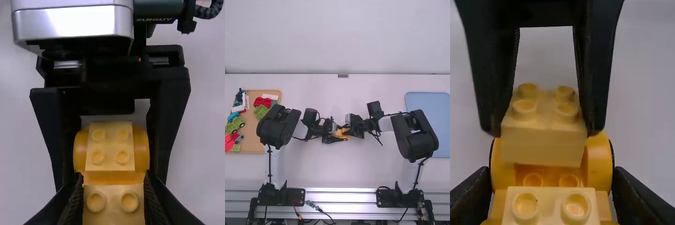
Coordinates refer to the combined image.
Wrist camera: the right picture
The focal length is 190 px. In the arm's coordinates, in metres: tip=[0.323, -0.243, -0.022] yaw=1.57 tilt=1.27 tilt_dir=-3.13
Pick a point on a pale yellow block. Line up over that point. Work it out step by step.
Pale yellow block: pixel (549, 210)
Spot straight below the gripper: (549, 178)
Gap right in the picture ≈ 0.001 m
Gap up in the picture ≈ -0.023 m
Picture right, in the arm's axes = (cos(yaw), sin(yaw)) = (cos(1.57), sin(1.57)) = (0.001, 1.000)
Picture up, in the arm's axes = (-sin(yaw), cos(yaw)) = (-1.000, 0.001)
Move = gap right * picture right + gap up * picture up = 0.001 * (0.001, 1.000) + (-0.023) * (-1.000, 0.001) = (0.023, 0.001) m
New position = tip + move = (0.323, -0.243) + (0.023, 0.001) = (0.346, -0.242) m
Distance to move = sqrt(0.023^2 + 0.001^2) = 0.023 m
Lined up before the move (within 0.02 m)? 0.023 >= 0.02, so no
